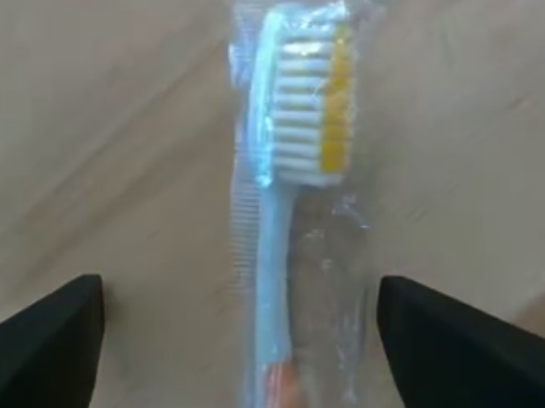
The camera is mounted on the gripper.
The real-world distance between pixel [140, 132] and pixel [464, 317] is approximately 66 mm.
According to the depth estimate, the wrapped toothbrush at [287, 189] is 108 mm from the camera.
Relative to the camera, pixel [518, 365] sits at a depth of 73 mm.
